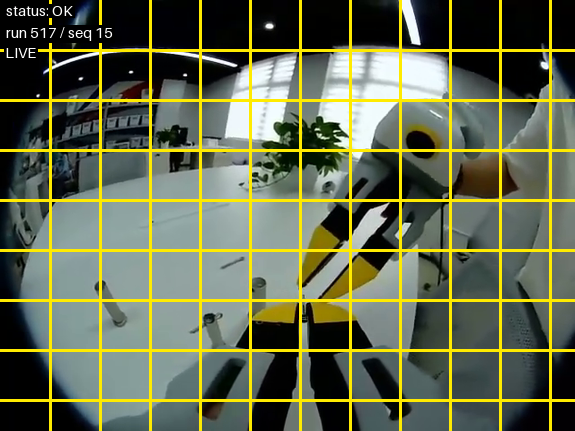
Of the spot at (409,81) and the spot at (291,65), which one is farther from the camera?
That's the spot at (291,65).
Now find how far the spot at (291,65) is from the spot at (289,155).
They're about 3.06 m apart.
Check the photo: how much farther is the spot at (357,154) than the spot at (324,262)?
Roughly 2.20 m.
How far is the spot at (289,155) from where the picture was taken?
The depth is 0.79 m.
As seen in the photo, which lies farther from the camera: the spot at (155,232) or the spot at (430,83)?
The spot at (430,83) is deeper.
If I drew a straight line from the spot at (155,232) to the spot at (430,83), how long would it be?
They're about 2.90 m apart.
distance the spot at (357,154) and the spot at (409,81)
Close to 1.31 m.
